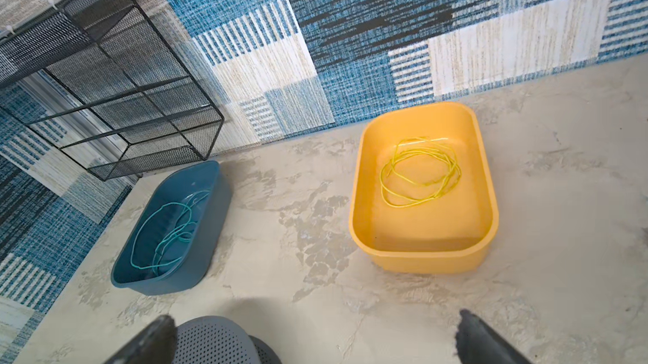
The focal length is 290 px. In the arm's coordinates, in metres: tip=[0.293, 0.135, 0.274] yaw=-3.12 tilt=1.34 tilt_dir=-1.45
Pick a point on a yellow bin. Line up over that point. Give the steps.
Yellow bin: pixel (422, 256)
Where the gripper would land: below the picture
Offset right in the picture: about 0.045 m
Offset up in the picture: about 0.134 m
Picture right, in the arm's axes = (cos(yaw), sin(yaw)) = (cos(-3.12), sin(-3.12)) = (-1.000, -0.022)
Picture up, in the arm's axes = (-sin(yaw), cos(yaw)) = (0.022, -1.000)
Move = offset right * picture right + offset up * picture up = 0.045 * (-1.000, -0.022) + 0.134 * (0.022, -1.000) = (-0.042, -0.135) m
New position = tip + move = (0.293, 0.135) + (-0.042, -0.135) = (0.251, 0.000) m
Length of the move = sqrt((-0.042)^2 + (-0.135)^2) = 0.141 m
Lined up before moving (within 0.02 m)? 0.141 >= 0.02, so no
